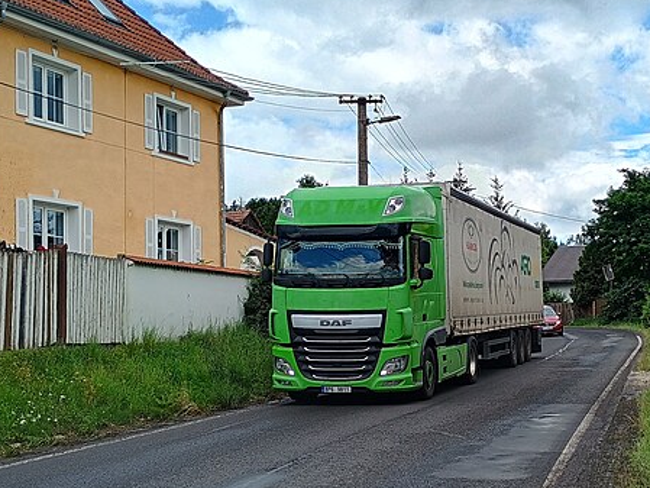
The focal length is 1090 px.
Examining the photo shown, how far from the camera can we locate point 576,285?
7636 cm

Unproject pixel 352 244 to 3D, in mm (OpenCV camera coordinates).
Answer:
(442, 0, 17562)

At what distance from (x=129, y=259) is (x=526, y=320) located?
12410mm

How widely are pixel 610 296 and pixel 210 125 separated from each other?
1851 inches

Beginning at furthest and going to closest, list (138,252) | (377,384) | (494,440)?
(138,252) > (377,384) > (494,440)

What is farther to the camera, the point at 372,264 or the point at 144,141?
the point at 144,141

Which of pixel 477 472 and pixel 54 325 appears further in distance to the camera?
pixel 54 325

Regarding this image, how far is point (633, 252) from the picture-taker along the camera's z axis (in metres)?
69.6

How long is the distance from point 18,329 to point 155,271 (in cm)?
446

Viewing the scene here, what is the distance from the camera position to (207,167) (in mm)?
27832

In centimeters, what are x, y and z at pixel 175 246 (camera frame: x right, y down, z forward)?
(-370, 7, 2694)

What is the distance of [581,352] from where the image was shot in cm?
3422

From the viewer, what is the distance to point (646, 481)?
965 cm

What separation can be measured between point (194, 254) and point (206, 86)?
419 centimetres

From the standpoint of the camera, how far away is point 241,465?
11298 mm

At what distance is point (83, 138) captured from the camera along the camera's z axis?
22.9 meters

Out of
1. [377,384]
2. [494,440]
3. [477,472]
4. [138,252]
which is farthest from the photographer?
[138,252]

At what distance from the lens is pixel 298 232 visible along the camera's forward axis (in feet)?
58.2

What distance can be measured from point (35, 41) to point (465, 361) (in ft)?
34.5

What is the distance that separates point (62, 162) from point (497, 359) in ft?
38.4

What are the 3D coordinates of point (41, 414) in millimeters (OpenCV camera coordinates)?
(-3748, 2257, 14303)

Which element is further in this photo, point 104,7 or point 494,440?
point 104,7

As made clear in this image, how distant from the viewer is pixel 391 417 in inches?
617
